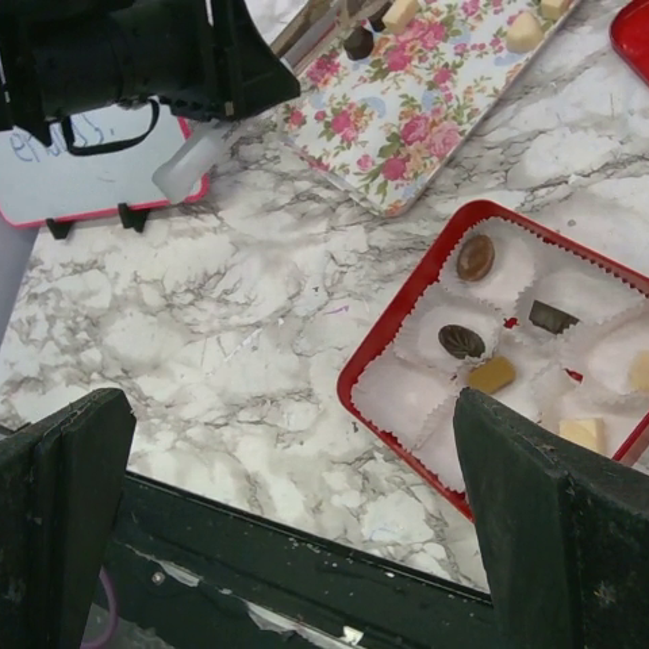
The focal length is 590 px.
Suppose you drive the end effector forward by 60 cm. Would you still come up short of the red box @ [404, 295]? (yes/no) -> no
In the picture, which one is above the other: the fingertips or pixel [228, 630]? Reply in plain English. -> The fingertips appear above pixel [228, 630] in the picture.
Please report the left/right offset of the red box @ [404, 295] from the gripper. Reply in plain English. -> Lining my fingers up with the red box @ [404, 295] takes a sideways move of 3.0 in to the right.
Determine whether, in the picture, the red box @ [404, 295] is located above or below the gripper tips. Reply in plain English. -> In the picture, the red box @ [404, 295] is above the gripper tips.
